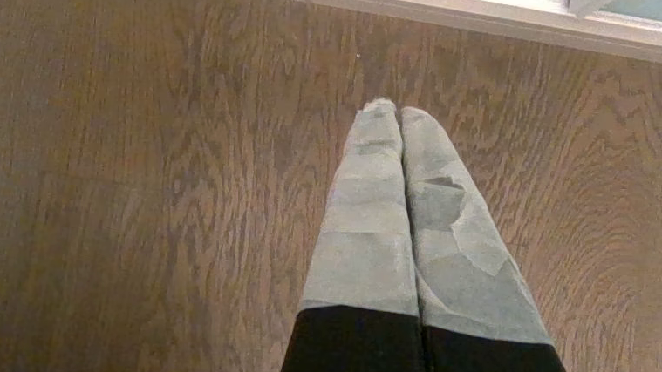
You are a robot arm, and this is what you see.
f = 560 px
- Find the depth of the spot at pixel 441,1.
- I'd say 54.8 centimetres.
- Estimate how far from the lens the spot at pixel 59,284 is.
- It's about 61.6 centimetres away.
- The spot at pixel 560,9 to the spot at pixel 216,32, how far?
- It's about 36.1 centimetres.
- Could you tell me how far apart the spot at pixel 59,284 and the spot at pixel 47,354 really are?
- roughly 7.7 centimetres
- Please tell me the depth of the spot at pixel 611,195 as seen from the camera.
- The camera is 62.6 centimetres from the spot at pixel 611,195.
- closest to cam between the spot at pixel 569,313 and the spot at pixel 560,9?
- Looks like the spot at pixel 560,9.
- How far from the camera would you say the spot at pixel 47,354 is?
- About 61.9 centimetres from the camera.
